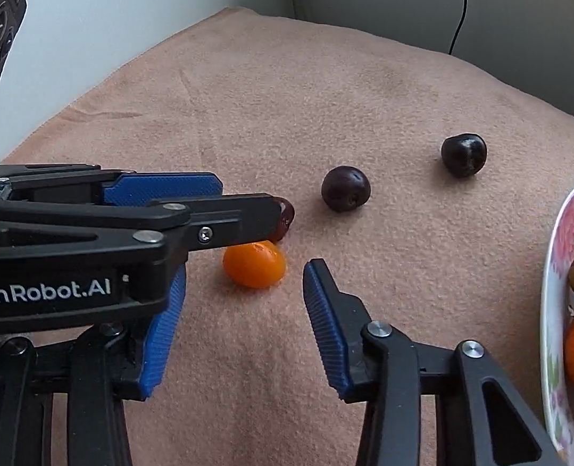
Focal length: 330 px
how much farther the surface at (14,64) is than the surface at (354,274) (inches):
1.1
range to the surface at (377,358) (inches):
3.0
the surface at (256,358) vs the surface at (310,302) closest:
surface at (310,302)
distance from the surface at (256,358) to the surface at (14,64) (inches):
11.8
